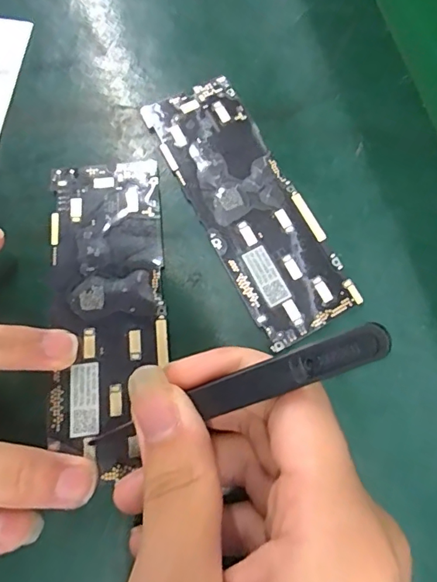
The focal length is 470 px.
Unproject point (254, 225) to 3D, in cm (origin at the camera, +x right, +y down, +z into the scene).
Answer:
(1.6, -3.0, 20.3)

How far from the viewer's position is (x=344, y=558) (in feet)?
0.37

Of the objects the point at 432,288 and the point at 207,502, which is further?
the point at 432,288

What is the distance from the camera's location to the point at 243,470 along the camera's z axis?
0.556 feet

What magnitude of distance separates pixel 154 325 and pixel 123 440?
4.2 cm

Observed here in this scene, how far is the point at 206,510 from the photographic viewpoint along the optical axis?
0.14m

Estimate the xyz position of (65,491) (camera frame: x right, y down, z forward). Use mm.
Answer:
(-50, 64, 173)

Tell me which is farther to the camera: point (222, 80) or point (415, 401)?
point (222, 80)

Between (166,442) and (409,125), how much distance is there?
0.18m

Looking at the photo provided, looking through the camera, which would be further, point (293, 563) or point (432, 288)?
point (432, 288)

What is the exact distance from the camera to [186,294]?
19.8cm

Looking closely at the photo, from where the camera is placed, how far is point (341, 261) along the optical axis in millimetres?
200

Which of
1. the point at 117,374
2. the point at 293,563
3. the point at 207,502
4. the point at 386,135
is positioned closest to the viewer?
the point at 293,563

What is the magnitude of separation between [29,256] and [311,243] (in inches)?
4.69

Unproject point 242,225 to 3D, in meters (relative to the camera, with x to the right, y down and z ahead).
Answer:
(0.011, -0.030, 0.203)

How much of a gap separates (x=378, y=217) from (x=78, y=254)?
132 mm

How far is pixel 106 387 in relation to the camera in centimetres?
18.9

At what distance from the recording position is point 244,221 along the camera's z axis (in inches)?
7.99

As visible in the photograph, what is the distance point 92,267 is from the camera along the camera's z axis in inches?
7.85

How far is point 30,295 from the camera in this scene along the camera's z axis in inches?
7.73

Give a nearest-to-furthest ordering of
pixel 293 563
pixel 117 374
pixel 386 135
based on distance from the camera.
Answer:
pixel 293 563 < pixel 117 374 < pixel 386 135

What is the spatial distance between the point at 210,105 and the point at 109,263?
0.09 m
